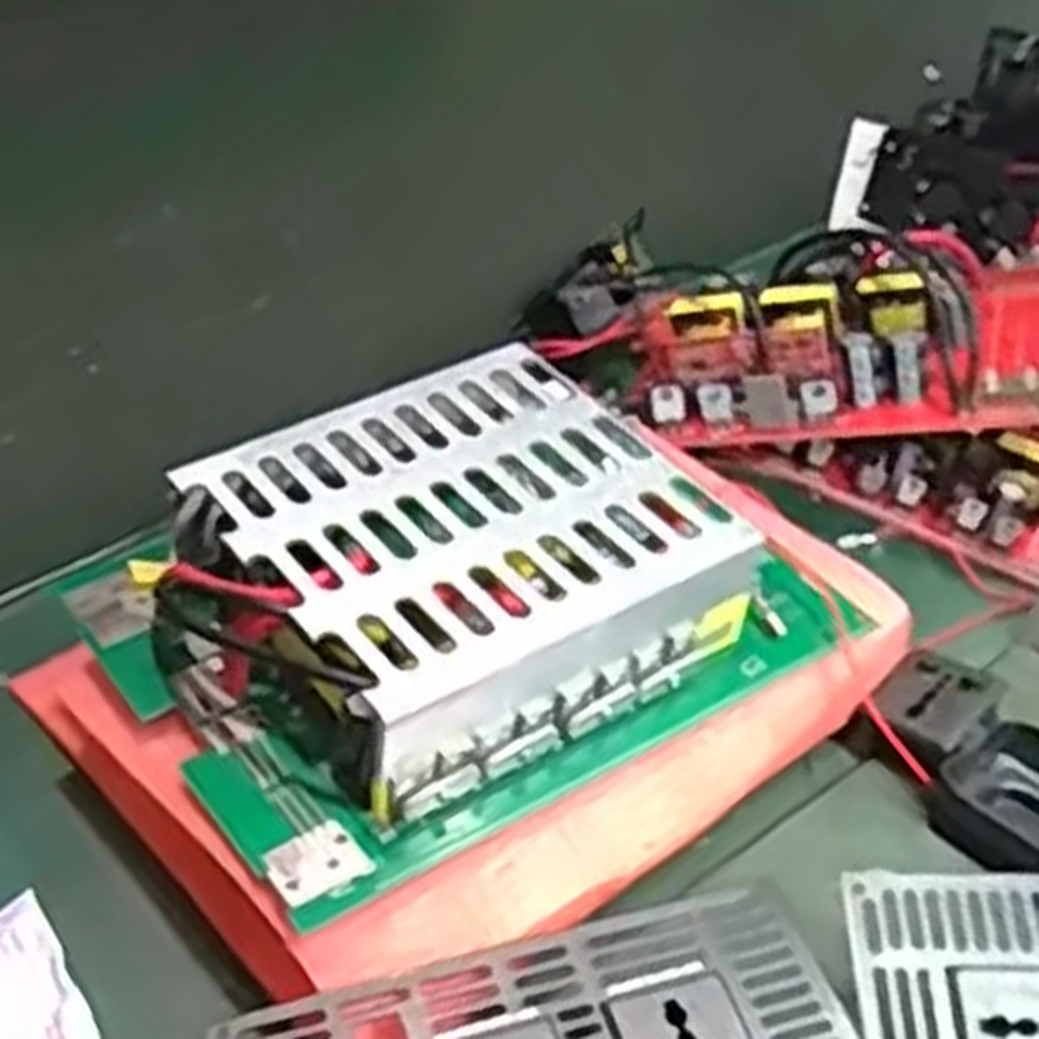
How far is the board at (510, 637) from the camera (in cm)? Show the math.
Edges: (183, 780), (717, 494)
Actual span ≈ 22.2 cm
Span in the image = √((717 − 183)² + (780 − 494)²) = 606 px
Focal length ≈ 1460 px
Distance = focal length × actual span ÷ span in the image = 1460 × 22.2 ÷ 606 = 53.5 cm
